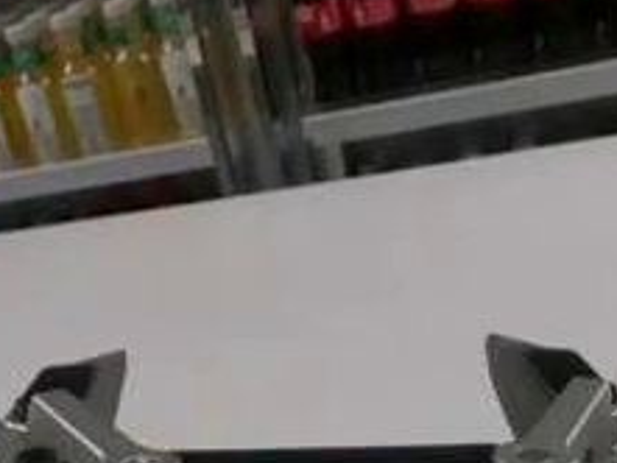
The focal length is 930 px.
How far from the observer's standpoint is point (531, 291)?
0.487 metres

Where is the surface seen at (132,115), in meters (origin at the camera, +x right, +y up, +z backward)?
(-0.236, 0.156, -1.229)

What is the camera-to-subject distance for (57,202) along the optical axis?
4.770ft

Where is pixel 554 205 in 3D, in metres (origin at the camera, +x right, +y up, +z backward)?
(0.152, 0.017, -0.580)

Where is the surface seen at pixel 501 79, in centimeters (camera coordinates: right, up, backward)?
(22.9, 18.3, -110.3)

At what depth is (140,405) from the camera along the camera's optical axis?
46.9cm

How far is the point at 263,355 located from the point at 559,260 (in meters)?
0.170

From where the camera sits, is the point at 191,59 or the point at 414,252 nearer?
the point at 414,252

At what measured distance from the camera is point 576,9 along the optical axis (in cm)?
108.5

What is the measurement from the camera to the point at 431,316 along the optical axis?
48.5 cm

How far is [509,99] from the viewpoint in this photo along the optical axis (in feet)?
3.628

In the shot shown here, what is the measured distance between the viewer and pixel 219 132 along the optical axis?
1.090m

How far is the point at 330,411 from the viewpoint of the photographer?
1.400 feet

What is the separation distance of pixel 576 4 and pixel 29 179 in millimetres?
746

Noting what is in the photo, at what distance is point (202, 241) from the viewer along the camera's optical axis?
658 millimetres

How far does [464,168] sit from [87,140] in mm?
709

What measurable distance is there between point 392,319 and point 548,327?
8.3cm

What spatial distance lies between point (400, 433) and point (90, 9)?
987mm

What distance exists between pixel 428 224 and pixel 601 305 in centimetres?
15.7
